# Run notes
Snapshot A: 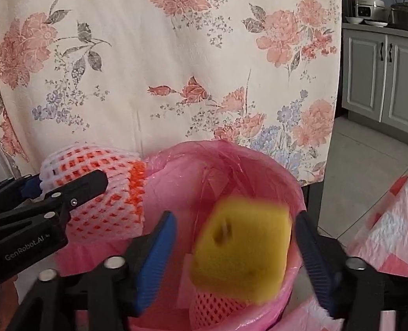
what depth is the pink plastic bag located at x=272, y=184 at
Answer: roughly 23.6 centimetres
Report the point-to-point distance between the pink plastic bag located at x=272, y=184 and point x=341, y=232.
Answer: roughly 91.5 centimetres
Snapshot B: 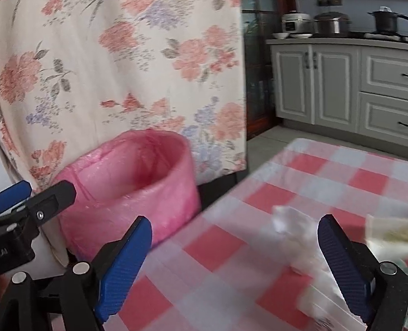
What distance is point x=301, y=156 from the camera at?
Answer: roughly 41.6 centimetres
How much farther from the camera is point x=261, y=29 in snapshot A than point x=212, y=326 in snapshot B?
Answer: 17.5 centimetres
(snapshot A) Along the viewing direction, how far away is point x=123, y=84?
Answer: roughly 32.5 centimetres
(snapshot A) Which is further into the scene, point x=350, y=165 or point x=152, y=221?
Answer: point x=350, y=165
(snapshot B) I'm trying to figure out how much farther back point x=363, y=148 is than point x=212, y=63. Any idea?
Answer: roughly 87.0 centimetres
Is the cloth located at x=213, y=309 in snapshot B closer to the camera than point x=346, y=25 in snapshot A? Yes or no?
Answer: yes
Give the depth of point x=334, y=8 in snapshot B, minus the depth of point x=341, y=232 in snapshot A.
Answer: 66.5 centimetres
